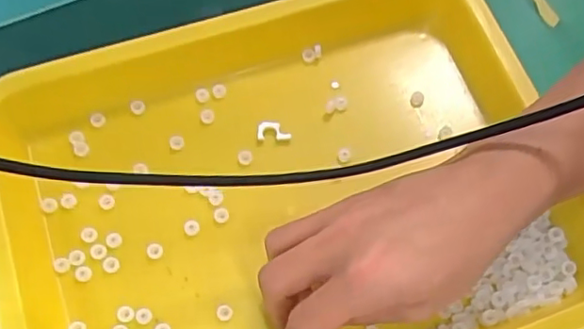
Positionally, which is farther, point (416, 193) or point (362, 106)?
point (362, 106)

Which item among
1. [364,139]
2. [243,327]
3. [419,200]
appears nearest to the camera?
[419,200]

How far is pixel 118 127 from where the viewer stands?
39.8 centimetres

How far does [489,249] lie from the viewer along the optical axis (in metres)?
0.271

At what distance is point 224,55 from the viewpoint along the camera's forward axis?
15.69 inches

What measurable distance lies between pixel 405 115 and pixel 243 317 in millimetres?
166

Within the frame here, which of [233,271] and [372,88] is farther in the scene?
[372,88]

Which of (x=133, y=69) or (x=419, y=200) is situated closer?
(x=419, y=200)

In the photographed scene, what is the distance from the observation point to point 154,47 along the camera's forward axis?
38.4 cm

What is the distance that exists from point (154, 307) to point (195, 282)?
0.087 feet

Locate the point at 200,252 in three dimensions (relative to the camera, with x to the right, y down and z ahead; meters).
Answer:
(-0.054, 0.053, 0.356)

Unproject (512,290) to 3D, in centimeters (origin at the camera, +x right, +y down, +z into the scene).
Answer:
(12.5, 7.1, 31.8)

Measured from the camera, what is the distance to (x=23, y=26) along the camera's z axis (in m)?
0.450

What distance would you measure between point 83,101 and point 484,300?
0.272 meters

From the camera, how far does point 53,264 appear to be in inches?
13.99

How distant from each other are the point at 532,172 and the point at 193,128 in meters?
0.218

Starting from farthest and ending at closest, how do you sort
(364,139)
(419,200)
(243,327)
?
(364,139)
(243,327)
(419,200)

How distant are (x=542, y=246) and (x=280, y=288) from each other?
16.4cm

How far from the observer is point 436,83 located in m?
0.399

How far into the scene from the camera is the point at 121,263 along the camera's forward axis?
1.158 feet

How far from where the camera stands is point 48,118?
1.275 ft

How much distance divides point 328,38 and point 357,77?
1.30 inches

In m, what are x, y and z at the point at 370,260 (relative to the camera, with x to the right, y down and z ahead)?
(0.035, 0.042, 0.254)
